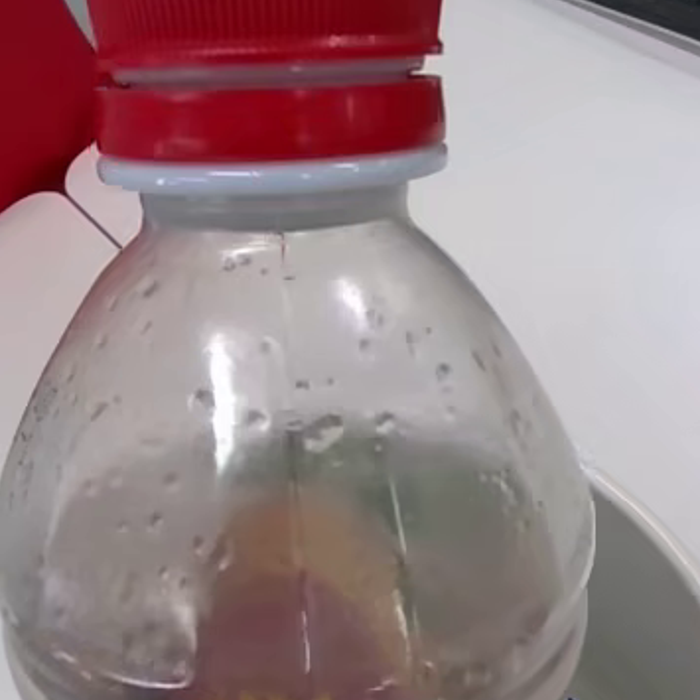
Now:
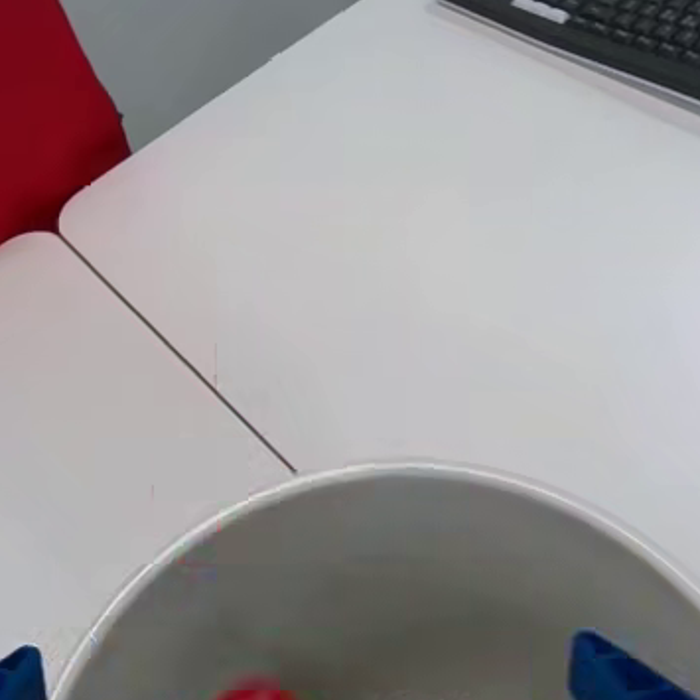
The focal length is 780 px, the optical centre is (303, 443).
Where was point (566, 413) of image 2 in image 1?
[559, 356]
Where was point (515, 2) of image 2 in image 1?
out of view
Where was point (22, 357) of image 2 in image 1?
[31, 315]
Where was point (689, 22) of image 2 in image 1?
out of view
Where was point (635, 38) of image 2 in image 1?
out of view
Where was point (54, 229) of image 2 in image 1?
[57, 188]
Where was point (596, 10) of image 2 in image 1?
out of view
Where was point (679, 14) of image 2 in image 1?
out of view
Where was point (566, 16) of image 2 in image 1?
out of view
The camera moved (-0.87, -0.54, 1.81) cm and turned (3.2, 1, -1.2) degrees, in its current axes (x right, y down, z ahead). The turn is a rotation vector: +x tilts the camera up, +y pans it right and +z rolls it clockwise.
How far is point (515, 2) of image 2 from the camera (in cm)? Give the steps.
In image 1: out of view, so can't triangulate
Estimated depth ≈ 70.3 cm
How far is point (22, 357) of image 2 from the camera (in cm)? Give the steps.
In image 1: (31, 315)
Lens distortion: small
Without the rotation = (31, 315) rotated by (-3.2, -1, 1.2) degrees = (20, 353)
Parallax in y = 353 - 357 = -4 px, too small to triangulate
Estimated depth ≈ 60.5 cm
